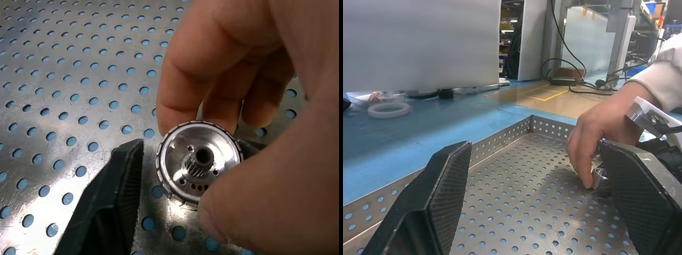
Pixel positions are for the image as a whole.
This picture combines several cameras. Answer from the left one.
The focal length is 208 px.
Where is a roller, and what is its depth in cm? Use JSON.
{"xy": [199, 166], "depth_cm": 8.7}
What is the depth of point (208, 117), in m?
0.119
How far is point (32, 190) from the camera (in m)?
0.110
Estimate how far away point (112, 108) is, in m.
0.132
